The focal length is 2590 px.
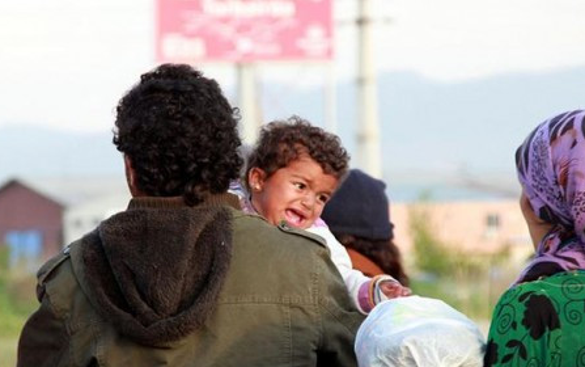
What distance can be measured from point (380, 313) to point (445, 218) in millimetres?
71035

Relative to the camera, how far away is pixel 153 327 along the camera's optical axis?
5.86 meters

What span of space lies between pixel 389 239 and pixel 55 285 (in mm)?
3013

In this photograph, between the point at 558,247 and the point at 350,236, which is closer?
the point at 558,247

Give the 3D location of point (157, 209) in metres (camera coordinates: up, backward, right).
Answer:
(-0.06, -6.14, -0.32)

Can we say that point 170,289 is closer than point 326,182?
Yes

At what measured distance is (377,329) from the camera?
5773 mm

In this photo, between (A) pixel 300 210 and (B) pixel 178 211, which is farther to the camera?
(A) pixel 300 210

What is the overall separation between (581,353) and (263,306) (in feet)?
2.78

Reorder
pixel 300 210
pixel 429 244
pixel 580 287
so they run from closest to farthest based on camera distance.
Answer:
pixel 580 287 → pixel 300 210 → pixel 429 244

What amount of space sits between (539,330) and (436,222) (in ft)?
221

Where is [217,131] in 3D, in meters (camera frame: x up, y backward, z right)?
(0.12, -6.15, -0.18)

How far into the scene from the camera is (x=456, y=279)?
64044mm

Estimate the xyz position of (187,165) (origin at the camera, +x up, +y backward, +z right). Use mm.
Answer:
(42, -6125, -248)

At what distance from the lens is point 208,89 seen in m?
6.24

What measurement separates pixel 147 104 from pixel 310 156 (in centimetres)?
218

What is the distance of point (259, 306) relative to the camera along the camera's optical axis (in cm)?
605

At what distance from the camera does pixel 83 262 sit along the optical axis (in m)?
6.10

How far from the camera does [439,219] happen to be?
7464 cm

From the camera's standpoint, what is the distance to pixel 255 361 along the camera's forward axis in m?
6.03

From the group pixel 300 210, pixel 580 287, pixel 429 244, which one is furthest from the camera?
pixel 429 244

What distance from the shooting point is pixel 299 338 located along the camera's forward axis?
19.9ft

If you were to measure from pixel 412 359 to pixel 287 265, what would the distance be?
0.60 meters
